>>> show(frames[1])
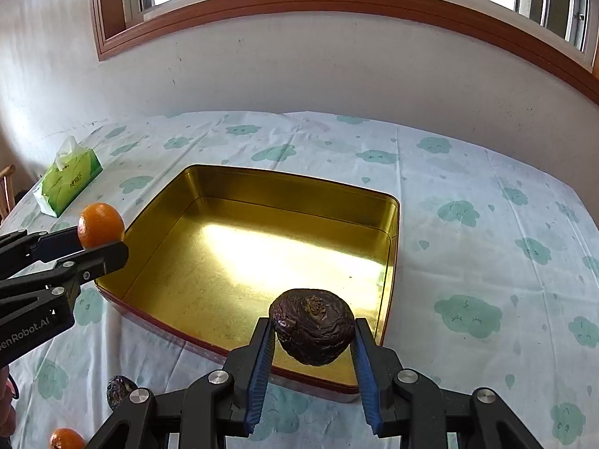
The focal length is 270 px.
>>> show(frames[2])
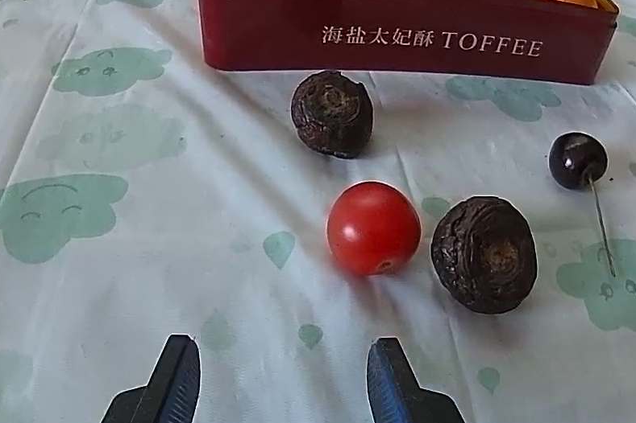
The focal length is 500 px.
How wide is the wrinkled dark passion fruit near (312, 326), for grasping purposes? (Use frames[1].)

0.037 m.

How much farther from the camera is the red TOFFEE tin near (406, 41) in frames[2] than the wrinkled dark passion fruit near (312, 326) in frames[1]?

0.125 m.

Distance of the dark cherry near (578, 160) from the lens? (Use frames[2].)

0.185 m.

